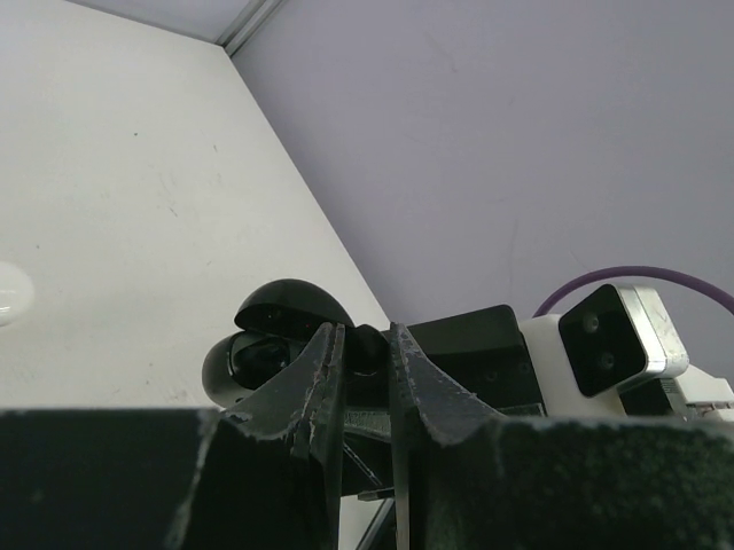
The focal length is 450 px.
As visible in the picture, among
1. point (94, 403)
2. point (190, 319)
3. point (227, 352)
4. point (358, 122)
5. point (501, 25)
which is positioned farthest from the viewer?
point (358, 122)

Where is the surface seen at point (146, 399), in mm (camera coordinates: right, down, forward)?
(-186, 101, 376)

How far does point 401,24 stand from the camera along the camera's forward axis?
676 mm

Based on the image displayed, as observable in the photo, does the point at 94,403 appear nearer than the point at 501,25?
Yes

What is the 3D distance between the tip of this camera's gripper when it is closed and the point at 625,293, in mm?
116

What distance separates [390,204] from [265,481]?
0.72 m

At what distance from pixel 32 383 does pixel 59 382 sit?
0.65 inches

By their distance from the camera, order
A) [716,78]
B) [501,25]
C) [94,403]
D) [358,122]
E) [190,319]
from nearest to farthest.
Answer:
[94,403] < [190,319] < [716,78] < [501,25] < [358,122]

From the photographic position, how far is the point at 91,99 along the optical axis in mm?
483

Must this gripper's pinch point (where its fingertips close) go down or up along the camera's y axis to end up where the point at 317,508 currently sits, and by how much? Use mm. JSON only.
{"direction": "down", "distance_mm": 24}

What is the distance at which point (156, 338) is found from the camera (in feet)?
1.35

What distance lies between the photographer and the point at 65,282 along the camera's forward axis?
1.215 feet

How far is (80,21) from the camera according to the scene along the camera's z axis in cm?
52.8

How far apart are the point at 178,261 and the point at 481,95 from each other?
18.89 inches

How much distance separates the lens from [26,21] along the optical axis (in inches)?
18.40

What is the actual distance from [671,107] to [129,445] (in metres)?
0.70

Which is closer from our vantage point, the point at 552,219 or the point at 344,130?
the point at 552,219

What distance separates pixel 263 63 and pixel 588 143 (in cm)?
55.1

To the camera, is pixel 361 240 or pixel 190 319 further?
pixel 361 240

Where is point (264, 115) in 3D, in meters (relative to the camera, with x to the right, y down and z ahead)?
(-0.175, -0.278, 0.759)

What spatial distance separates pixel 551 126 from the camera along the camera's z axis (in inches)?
24.69

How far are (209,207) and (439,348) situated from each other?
0.43m

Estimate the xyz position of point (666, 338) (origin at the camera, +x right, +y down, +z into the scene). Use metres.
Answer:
(0.122, 0.024, 0.181)

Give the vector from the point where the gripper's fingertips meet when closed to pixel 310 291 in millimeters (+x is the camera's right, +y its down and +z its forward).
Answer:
(-20, -14, 8)

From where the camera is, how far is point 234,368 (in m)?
0.14

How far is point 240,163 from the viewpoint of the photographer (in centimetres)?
63.8

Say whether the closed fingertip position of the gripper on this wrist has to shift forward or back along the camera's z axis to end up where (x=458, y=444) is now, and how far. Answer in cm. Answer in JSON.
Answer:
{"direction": "back", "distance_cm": 10.8}
